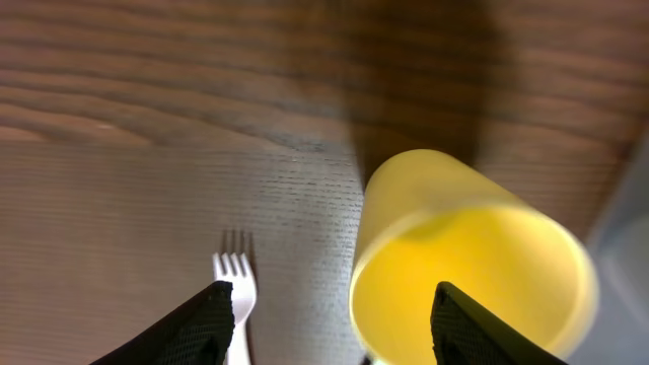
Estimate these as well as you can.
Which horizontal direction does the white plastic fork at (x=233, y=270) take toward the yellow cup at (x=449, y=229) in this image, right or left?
Right.
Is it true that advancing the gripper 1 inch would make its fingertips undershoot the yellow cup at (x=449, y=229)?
Yes.
